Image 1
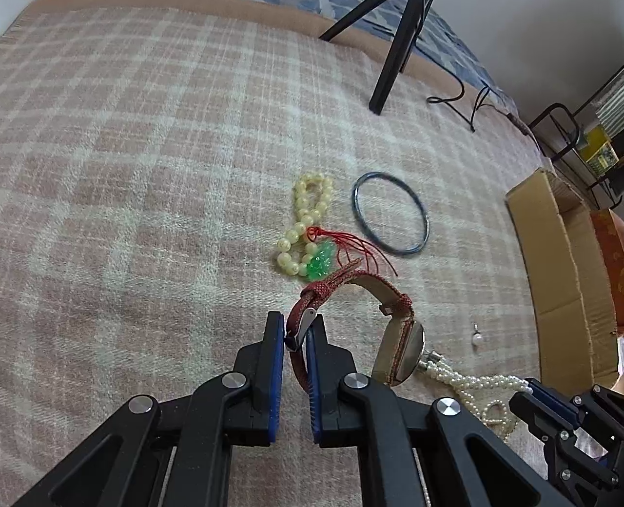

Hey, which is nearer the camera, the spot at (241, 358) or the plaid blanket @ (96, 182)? The spot at (241, 358).
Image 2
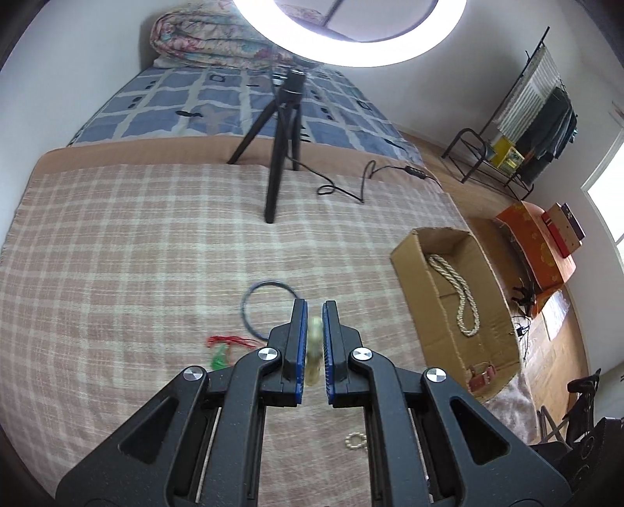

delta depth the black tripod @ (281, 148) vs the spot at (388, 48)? 9.4 cm.
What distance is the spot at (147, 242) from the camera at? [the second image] 24.2 cm.
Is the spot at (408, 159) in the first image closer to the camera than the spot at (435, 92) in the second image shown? Yes.
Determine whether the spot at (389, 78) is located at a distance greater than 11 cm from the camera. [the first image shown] Yes.
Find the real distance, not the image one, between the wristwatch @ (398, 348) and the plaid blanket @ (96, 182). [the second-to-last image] 18.5 cm.
